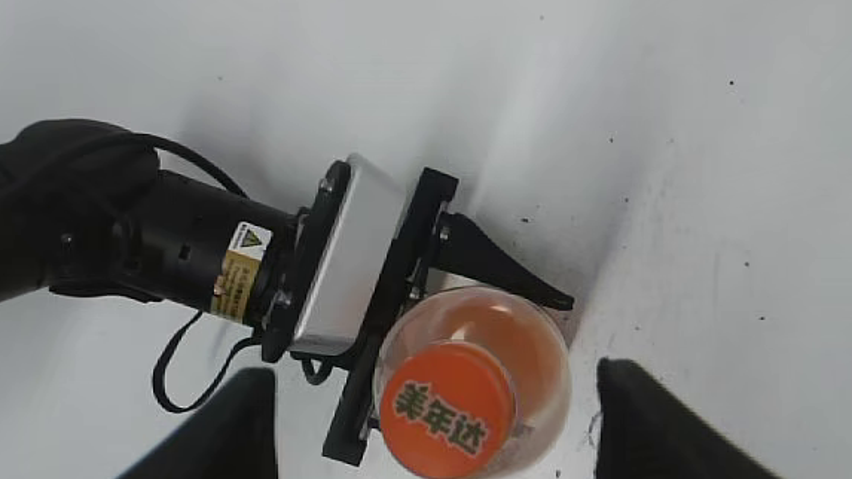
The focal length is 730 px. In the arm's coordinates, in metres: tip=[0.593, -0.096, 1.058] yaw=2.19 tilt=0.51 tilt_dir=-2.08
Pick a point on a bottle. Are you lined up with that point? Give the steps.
Bottle: pixel (472, 372)
Where the gripper would land: (481, 385)
Error right in the picture ≈ -0.002 m
Error up in the picture ≈ 0.003 m
Picture right, in the arm's axes = (cos(yaw), sin(yaw)) = (cos(2.19), sin(2.19)) = (-0.580, 0.814)
Picture up, in the arm's axes = (-sin(yaw), cos(yaw)) = (-0.814, -0.580)
Move = error right × picture right + error up × picture up = -0.002 × (-0.580, 0.814) + 0.003 × (-0.814, -0.580) = (-0.001, -0.003) m
Target = tip + move = (0.593, -0.096) + (-0.001, -0.003) = (0.592, -0.099) m
Length of the move = √((-0.001)² + (-0.003)²) = 0.003 m
Lined up (within 0.02 m)? 0.003 < 0.02, so yes
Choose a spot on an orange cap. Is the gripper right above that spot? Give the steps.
Orange cap: pixel (448, 408)
Where the gripper would land: (481, 385)
Error right in the picture ≈ -0.008 m
Error up in the picture ≈ -0.006 m
Picture right, in the arm's axes = (cos(yaw), sin(yaw)) = (cos(2.19), sin(2.19)) = (-0.580, 0.814)
Picture up, in the arm's axes = (-sin(yaw), cos(yaw)) = (-0.814, -0.580)
Move = error right × picture right + error up × picture up = -0.008 × (-0.580, 0.814) + (-0.006) × (-0.814, -0.580) = (0.010, -0.003) m
Target = tip + move = (0.593, -0.096) + (0.010, -0.003) = (0.603, -0.099) m
Length of the move = √(0.010² + (-0.003)²) = 0.010 m
Lined up (within 0.02 m)? 0.010 < 0.02, so yes
